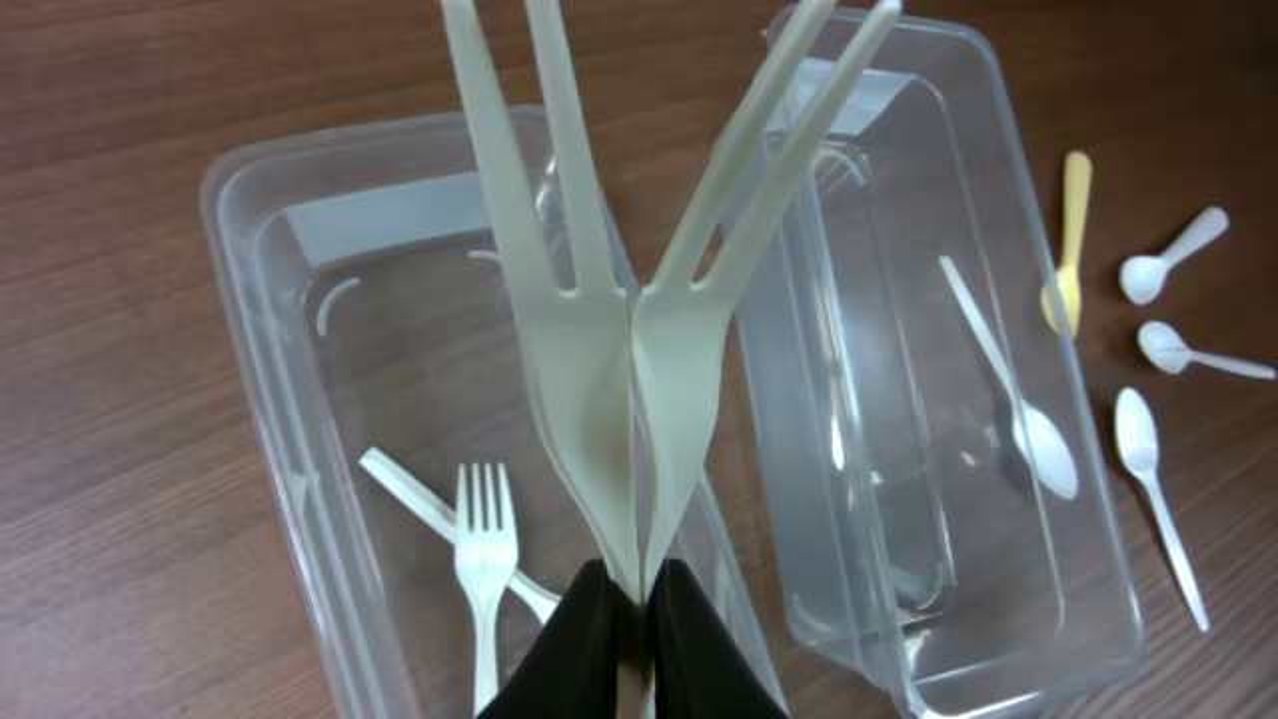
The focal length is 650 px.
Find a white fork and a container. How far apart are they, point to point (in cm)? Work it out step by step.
White fork: pixel (486, 556), depth ≈ 29.9 cm
Container: pixel (955, 580), depth ≈ 37.0 cm
Offset across the image ≈ 25.5 cm
Depth offset = 37.0 − 29.9 = 7.1 cm
Distance = √(offset across the image² + depth offset²) = √(25.5² + 7.1²) = 26.5 cm
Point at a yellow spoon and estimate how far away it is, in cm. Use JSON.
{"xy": [1075, 160], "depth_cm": 46.8}
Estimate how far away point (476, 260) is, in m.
0.327
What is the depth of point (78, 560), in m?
0.254
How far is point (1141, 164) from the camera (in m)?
0.499
